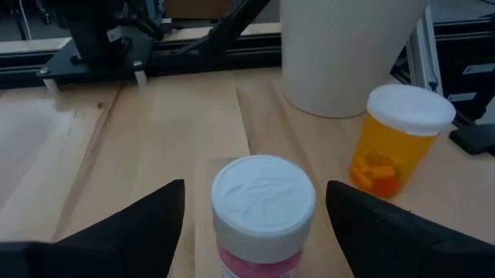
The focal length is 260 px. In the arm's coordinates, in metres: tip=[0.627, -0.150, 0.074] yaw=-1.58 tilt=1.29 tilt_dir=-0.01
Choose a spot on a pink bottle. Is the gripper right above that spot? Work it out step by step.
Pink bottle: at (261, 215)
Where the gripper would land: (260, 194)
Error right in the picture ≈ -0.001 m
Error up in the picture ≈ -0.019 m
Picture right, in the arm's axes = (cos(yaw), sin(yaw)) = (cos(-1.58), sin(-1.58)) = (-0.009, -1.000)
Picture up, in the arm's axes = (-sin(yaw), cos(yaw)) = (1.000, -0.009)
Move = error right · picture right + error up · picture up = -0.001 · (-0.009, -1.000) + (-0.019) · (1.000, -0.009) = (-0.019, 0.001) m
Goal = tip + move = (0.627, -0.150) + (-0.019, 0.001) = (0.608, -0.149) m
Distance to move = √((-0.019)² + 0.001²) = 0.019 m
Lined up (within 0.02 m)? 0.019 < 0.02, so yes
